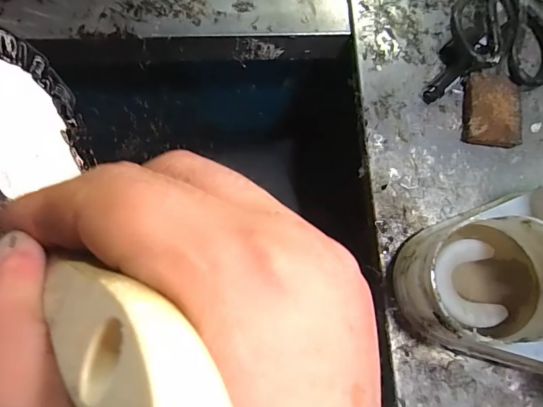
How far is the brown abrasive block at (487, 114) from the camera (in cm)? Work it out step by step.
Edge pixels: (490, 73), (490, 146)
Real span ≈ 6.9 cm
Span in pixels = 146 − 73 = 73 px
Focal length ≈ 380 px
Depth = focal length × real span ÷ span in pixels = 380 × 6.9 ÷ 73 = 35.9 cm
